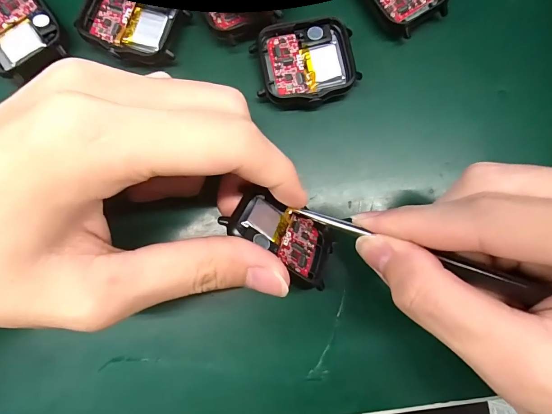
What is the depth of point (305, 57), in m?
0.159
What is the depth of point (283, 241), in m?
0.138
